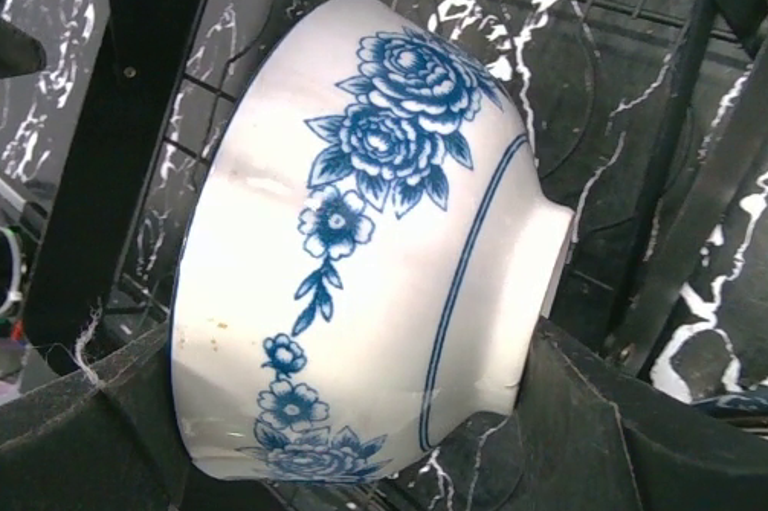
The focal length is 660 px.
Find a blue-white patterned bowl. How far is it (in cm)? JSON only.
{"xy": [371, 253], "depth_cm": 10.7}
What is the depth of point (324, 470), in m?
0.12
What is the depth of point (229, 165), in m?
0.11
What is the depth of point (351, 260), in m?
0.11
